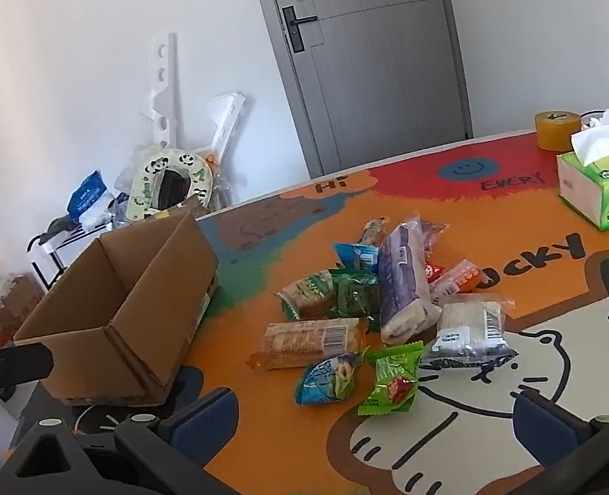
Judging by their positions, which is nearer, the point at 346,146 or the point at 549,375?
the point at 549,375

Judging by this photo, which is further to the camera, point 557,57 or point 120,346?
point 557,57

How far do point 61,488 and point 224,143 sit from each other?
196.3 centimetres

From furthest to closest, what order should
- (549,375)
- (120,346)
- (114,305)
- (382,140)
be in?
(382,140) → (114,305) → (120,346) → (549,375)

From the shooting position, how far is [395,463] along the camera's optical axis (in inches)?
9.89

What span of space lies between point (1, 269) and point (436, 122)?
9.021ft

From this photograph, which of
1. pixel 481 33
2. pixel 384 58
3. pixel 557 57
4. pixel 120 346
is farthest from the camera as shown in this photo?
pixel 384 58

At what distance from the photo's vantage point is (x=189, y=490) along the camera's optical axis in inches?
2.44

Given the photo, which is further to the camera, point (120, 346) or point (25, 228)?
point (25, 228)

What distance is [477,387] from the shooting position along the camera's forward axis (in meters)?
0.280

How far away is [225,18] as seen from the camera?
1792mm

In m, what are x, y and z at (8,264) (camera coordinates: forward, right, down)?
(2.299, -1.915, 0.052)

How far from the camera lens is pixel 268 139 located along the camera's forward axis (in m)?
2.070

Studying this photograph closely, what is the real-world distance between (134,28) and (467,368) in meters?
2.100

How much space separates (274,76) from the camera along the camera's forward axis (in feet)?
6.338

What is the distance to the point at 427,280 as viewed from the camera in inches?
13.83

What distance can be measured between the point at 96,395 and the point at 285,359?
7.60 inches

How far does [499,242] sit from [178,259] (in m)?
0.334

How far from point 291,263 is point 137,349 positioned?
0.228 meters

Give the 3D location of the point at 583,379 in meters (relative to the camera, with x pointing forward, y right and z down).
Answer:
(0.249, 0.195, 0.091)

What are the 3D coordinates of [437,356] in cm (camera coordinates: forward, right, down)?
(29.7, 9.6, 7.9)

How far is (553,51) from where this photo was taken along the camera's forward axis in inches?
42.54

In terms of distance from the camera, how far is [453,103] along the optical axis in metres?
2.013
